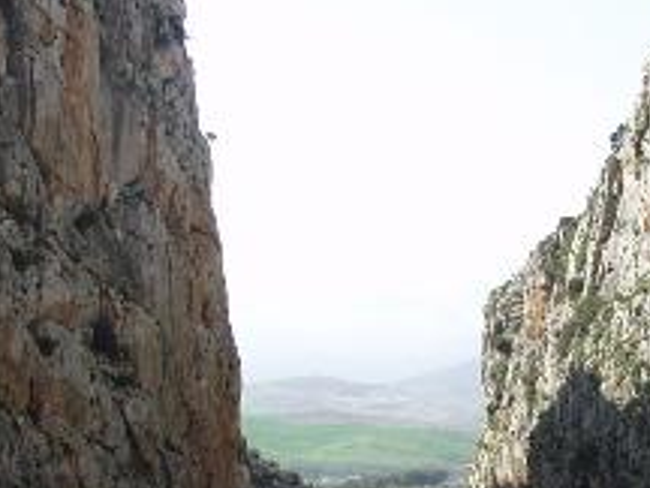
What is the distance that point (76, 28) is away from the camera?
74.7 metres

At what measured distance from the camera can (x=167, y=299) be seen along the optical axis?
3167 inches

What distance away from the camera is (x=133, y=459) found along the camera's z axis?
70874 mm

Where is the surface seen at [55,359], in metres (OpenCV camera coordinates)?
(-10.33, 4.55, 64.85)

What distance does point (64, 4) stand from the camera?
243 ft

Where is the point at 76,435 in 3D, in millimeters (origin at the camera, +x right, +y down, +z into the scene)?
(-9624, 7540, 65215)

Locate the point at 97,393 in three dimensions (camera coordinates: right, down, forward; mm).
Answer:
(-9178, 6138, 67975)

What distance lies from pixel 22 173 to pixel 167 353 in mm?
15164

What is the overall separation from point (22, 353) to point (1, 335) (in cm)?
126

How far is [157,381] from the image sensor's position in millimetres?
76846

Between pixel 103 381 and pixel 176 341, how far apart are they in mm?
12099

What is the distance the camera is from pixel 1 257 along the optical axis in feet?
208

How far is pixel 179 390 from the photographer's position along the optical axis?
8096 centimetres

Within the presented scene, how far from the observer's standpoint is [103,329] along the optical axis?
2817 inches

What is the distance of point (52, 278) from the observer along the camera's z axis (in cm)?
6626
